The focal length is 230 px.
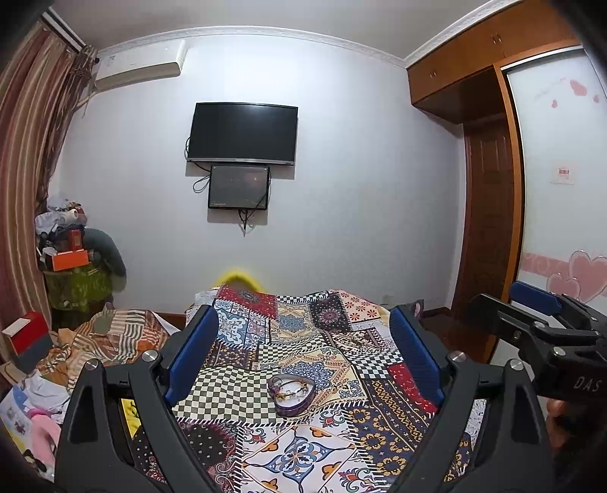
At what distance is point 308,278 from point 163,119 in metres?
1.62

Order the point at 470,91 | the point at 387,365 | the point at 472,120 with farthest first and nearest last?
the point at 472,120 → the point at 470,91 → the point at 387,365

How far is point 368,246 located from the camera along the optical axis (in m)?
1.78

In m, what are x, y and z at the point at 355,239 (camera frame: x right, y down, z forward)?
(0.389, -0.040, 1.745)

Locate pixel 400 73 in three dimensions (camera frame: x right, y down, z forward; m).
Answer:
(0.913, -1.620, 1.629)

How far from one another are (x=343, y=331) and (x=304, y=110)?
4.871 ft

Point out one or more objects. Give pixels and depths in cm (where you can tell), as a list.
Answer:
- TV [242,133]: 138.1 cm
- piled stand [76,266]
- striped blanket [110,338]
- patchwork bedspread [303,341]: 69.6 cm
- red box [26,334]
- purple heart-shaped jewelry box [291,393]: 40.3 cm

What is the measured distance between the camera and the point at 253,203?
1472mm

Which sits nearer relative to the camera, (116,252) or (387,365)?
(387,365)

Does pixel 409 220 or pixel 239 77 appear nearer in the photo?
pixel 239 77

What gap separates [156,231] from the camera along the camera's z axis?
1.40 meters

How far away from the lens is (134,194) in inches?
52.02

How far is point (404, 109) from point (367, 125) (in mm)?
476

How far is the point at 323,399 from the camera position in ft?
1.31

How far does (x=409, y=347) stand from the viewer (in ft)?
0.31

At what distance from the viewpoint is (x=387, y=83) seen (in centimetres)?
161.9

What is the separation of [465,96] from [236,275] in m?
2.29

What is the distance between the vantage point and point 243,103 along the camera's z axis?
135.0cm
